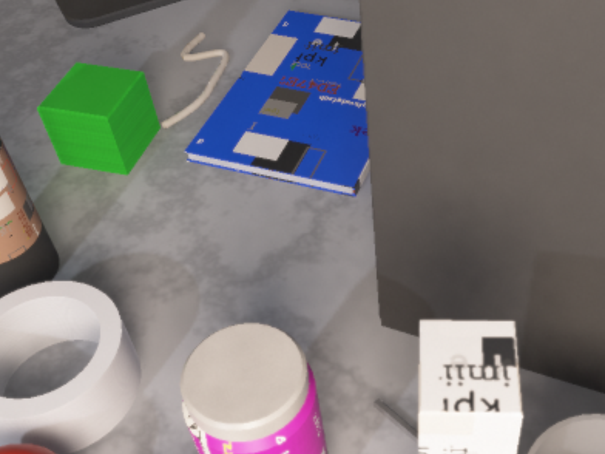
Based on this photo, what's the distance between pixel (349,447) and the cube seen at (101,118)? Tell me briefly.
Answer: Estimated: 12.6 inches.
Depth estimate for pixel (357,53), please. Tell me briefly.
Answer: Somewhere near 30.0 inches.
In this picture, how far from the camera is the cube seen at (101,118)? Tell me briefly.
Answer: Roughly 25.6 inches.
